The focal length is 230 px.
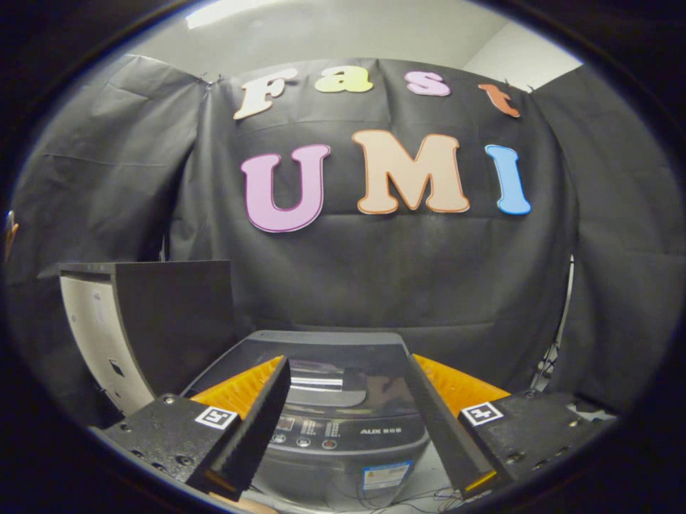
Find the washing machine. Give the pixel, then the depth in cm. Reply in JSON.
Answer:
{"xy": [336, 400], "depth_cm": 26.7}

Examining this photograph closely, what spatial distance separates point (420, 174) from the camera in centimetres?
60.6

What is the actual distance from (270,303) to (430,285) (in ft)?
1.562

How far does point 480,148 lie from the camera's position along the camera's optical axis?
0.598m

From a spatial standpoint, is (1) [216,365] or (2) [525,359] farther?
(2) [525,359]

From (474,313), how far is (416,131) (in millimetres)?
665

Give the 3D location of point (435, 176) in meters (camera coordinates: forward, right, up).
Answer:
(0.604, 0.264, 0.270)

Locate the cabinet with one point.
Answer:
(140, 322)

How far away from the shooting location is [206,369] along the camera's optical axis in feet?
1.038

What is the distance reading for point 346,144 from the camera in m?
0.626

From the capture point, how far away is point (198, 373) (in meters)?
0.291

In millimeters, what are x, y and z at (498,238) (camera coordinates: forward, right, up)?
(602, 473, 72)

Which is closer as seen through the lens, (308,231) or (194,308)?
(194,308)

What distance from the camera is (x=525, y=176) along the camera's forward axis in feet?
1.934

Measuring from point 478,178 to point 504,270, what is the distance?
0.338 metres

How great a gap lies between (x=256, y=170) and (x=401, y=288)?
60.6cm

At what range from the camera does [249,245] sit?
2.252 feet

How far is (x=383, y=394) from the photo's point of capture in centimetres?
27.7
